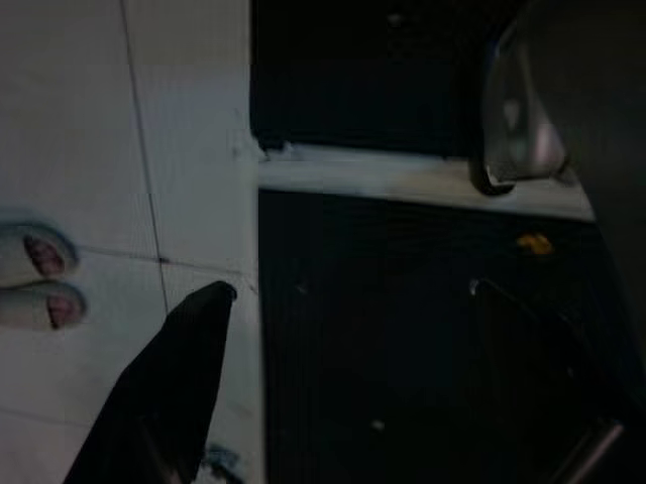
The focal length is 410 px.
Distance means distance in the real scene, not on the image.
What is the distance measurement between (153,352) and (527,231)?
49.4 cm

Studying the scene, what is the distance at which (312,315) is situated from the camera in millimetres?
579

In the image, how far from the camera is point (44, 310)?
0.642 metres

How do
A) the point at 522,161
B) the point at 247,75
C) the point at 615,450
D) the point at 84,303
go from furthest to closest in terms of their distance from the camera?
1. the point at 84,303
2. the point at 247,75
3. the point at 522,161
4. the point at 615,450

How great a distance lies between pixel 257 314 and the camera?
0.599m

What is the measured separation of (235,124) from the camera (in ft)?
1.671

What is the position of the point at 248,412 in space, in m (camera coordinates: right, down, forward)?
(-0.127, 0.281, 0.671)

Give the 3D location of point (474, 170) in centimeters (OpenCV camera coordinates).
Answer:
(17.1, -8.1, 47.4)

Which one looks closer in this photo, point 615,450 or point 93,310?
point 615,450

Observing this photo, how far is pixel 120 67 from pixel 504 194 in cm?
49.1

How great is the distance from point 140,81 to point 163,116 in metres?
0.048

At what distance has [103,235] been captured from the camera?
1.939 feet

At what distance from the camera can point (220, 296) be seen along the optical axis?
0.094 meters

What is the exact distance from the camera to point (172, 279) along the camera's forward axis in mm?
607

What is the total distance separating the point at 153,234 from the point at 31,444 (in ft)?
1.952

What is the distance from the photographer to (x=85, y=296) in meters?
0.634

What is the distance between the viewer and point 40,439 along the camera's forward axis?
2.670ft

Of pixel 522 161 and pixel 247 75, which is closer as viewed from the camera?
pixel 522 161

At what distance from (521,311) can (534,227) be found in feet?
1.469

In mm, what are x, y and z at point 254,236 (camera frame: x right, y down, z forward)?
(-97, -6, 560)

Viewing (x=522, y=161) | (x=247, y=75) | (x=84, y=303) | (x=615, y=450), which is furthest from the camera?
(x=84, y=303)

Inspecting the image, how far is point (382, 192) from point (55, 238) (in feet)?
1.569

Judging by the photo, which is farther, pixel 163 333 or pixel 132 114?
pixel 132 114
